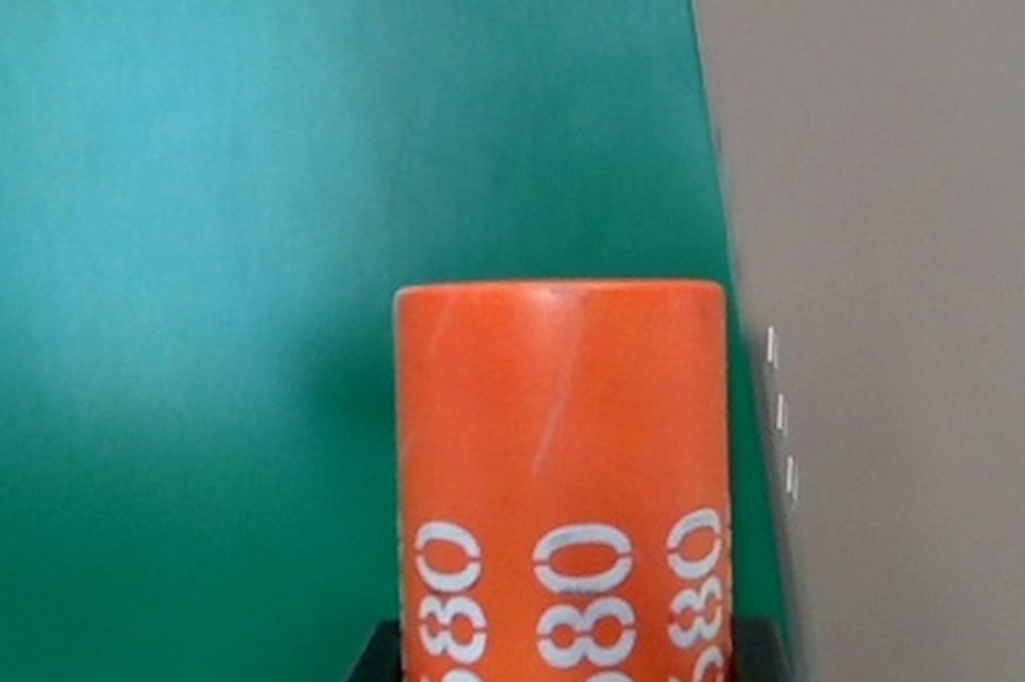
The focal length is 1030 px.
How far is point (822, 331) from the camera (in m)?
0.291
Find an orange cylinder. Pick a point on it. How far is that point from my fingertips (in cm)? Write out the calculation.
Where the fingertips would meet: pixel (575, 674), depth ≈ 16.4 cm
Orange cylinder: pixel (558, 572), depth ≈ 12.5 cm
Forward = object depth - fingertip depth = 12.5 - 16.4 = -3.9 cm
Right of the fingertips ≈ 0.0 cm
Down from the fingertips ≈ -2.7 cm
Distance = sqrt(forward^2 + right^2 + down^2) = sqrt((-3.9)^2 + 0.0^2 + (-2.7)^2) = 4.7 cm
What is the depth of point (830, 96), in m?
0.296
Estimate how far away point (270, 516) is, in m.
0.195
